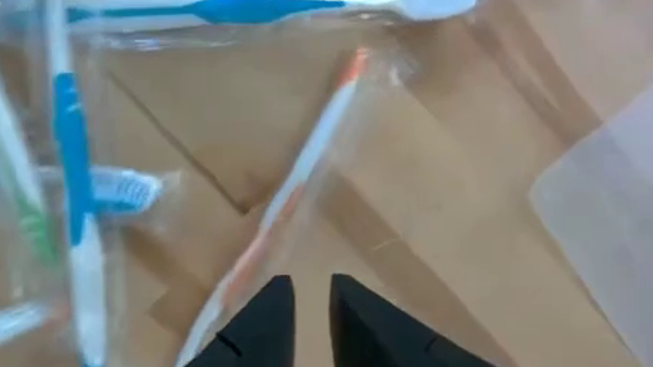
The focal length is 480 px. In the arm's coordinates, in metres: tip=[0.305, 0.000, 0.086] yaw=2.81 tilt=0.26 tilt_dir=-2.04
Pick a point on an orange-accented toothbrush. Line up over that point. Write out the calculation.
Orange-accented toothbrush: pixel (278, 208)
Where the gripper would land: (292, 239)
Error right in the picture ≈ -0.006 m
Error up in the picture ≈ 0.013 m
Picture right, in the arm's axes = (cos(yaw), sin(yaw)) = (cos(2.81), sin(2.81)) = (-0.946, 0.326)
Picture up, in the arm's axes = (-sin(yaw), cos(yaw)) = (-0.326, -0.946)
Move = error right · picture right + error up · picture up = -0.006 · (-0.946, 0.326) + 0.013 · (-0.326, -0.946) = (0.001, -0.014) m
Goal = tip + move = (0.305, 0.000) + (0.001, -0.014) = (0.306, -0.014) m
Length of the move = √(0.001² + (-0.014)²) = 0.014 m
Already lined up (within 0.02 m)? 0.014 < 0.02, so yes
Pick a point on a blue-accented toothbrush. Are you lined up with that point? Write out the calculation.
Blue-accented toothbrush: pixel (70, 147)
Where the gripper would land: (292, 239)
Error right in the picture ≈ -0.081 m
Error up in the picture ≈ 0.037 m
Picture right, in the arm's axes = (cos(yaw), sin(yaw)) = (cos(2.81), sin(2.81)) = (-0.946, 0.326)
Picture up, in the arm's axes = (-sin(yaw), cos(yaw)) = (-0.326, -0.946)
Move = error right · picture right + error up · picture up = -0.081 · (-0.946, 0.326) + 0.037 · (-0.326, -0.946) = (0.065, -0.061) m
Goal = tip + move = (0.305, 0.000) + (0.065, -0.061) = (0.370, -0.061) m
Length of the move = √(0.065² + (-0.061)²) = 0.089 m
Lined up (within 0.02 m)? 0.089 ≥ 0.02, so no
